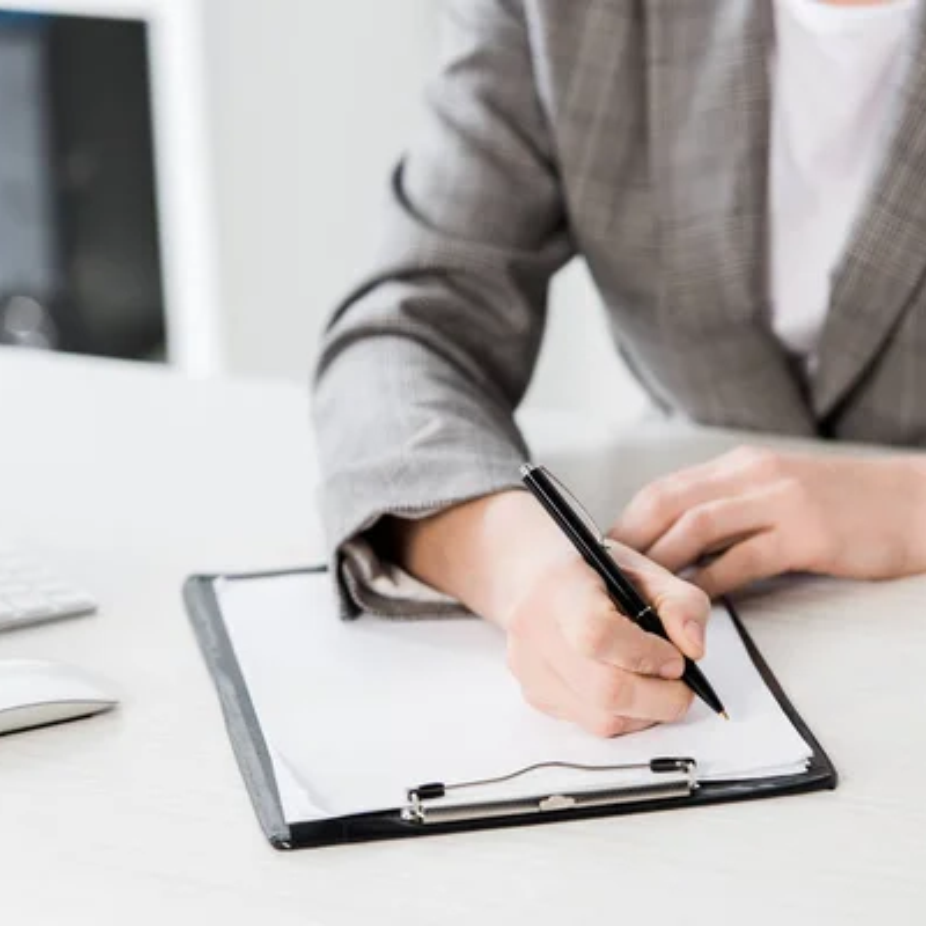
camera to the white paper sheet at column 450, row 704 distance pls
a: 2.1m
b: 1.3m
c: 0.5m
d: 0.8m
=> b
How far does the black pen at column 610, row 570 lie from the point of view of this shot?
a: 0.8m
b: 3.7m
c: 1.3m
d: 2.2m
=> c
Checking: how far is the clipboard at column 484, row 790 from my camera right now?
a: 1.2m
b: 1.8m
=> a
Distance, the white paper sheet at column 450, row 704 to the clipboard at column 484, row 790? Round it.
=> 0.1m
Who's farther from the camera here, the spot at pixel column 480, row 644 or the spot at pixel column 751, row 19?
a: the spot at pixel column 751, row 19
b: the spot at pixel column 480, row 644
=> a
I'd like the distance from the camera to the spot at pixel column 478, row 728.
a: 2.3m
b: 1.3m
=> b
